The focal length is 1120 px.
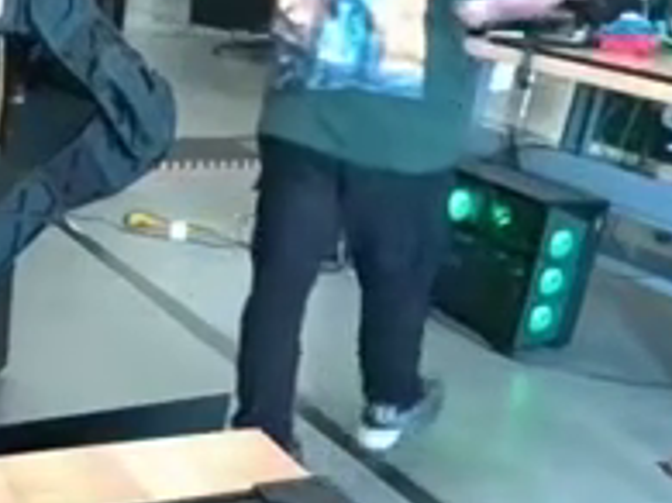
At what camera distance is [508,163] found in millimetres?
3780

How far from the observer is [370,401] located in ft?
9.329

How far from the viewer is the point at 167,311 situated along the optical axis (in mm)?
3395

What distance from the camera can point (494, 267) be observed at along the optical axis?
3.632 metres

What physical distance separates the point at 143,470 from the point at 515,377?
2.663 metres

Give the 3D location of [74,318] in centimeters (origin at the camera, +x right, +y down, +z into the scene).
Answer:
(-75.6, 19.0, 320.1)

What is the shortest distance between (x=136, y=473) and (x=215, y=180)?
4066 mm

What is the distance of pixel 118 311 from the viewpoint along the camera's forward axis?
3.326 m

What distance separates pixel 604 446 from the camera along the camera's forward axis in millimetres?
3061

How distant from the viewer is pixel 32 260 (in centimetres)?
362.5

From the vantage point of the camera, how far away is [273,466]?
857mm

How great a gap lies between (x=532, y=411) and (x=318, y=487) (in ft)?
8.063

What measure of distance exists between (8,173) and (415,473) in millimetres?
2211

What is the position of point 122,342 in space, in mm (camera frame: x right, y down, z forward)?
(-594, 252, 3105)

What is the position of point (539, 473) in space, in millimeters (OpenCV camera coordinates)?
(468, 538, 2839)

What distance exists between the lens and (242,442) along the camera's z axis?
88.6cm
